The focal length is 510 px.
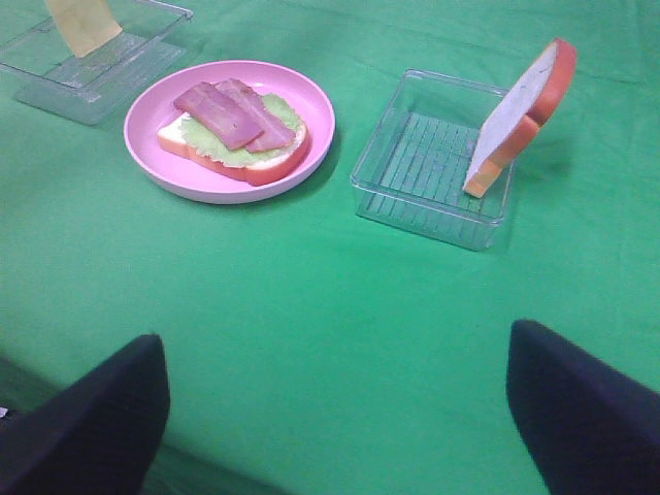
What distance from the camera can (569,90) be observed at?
624 mm

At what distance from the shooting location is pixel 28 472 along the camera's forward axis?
0.221 feet

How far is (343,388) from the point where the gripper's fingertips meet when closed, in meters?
0.26

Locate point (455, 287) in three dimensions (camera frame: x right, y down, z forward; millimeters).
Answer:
(104, 48, 429)

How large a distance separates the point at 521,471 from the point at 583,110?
0.43m

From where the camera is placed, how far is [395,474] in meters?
0.33

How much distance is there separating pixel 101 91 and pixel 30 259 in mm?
237

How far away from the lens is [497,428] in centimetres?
35.4

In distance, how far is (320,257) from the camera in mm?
444

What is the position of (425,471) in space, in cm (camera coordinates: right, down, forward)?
(6.1, 15.6, 33.5)

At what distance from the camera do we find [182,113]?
1.794 ft

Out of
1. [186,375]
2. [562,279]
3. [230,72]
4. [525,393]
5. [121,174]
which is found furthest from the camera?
[230,72]

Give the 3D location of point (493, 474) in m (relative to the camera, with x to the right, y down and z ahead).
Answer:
(0.105, 0.158, 0.335)

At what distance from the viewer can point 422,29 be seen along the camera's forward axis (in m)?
0.71

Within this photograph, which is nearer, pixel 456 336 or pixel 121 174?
pixel 456 336

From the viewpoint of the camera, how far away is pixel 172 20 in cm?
66.8

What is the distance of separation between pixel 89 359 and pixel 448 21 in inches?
24.42

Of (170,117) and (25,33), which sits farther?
(25,33)

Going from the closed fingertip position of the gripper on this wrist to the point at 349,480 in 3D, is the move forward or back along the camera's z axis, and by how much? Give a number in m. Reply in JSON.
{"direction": "forward", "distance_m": 0.210}

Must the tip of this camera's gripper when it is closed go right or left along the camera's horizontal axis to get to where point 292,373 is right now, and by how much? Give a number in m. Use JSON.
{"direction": "left", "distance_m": 0.027}

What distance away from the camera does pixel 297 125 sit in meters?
0.52

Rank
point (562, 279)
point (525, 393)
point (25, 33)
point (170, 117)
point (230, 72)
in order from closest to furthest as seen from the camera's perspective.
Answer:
point (525, 393) → point (562, 279) → point (170, 117) → point (230, 72) → point (25, 33)

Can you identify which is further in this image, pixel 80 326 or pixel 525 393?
pixel 80 326

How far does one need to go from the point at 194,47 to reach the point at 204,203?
0.28 metres

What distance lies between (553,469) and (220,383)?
30.1cm

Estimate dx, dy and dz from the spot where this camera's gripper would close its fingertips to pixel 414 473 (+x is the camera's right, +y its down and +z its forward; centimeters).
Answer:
(5.4, 12.6, 21.3)

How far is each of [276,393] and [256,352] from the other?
0.118ft
